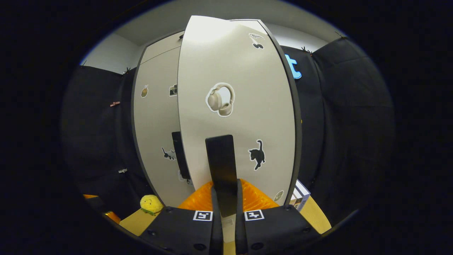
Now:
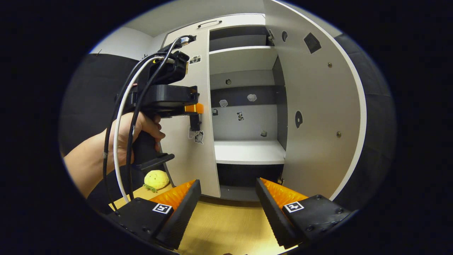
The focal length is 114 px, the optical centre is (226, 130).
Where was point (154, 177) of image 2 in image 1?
[149, 203]
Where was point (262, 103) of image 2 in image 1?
hidden
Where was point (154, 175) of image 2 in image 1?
[148, 201]
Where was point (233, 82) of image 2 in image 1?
hidden
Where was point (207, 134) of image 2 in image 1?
[194, 179]
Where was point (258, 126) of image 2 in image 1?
hidden
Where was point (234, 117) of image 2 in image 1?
hidden
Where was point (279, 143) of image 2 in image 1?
hidden
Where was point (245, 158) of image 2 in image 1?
hidden
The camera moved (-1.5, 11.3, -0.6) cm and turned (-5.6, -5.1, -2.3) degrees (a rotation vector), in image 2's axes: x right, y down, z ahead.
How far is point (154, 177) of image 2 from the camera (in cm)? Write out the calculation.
Same point in image 1: (149, 203)
Lens distortion: too large to triangulate
Estimated depth ≈ 47.2 cm
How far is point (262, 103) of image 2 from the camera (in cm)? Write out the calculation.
Same point in image 1: hidden, so can't triangulate
Estimated depth ≈ 60.5 cm
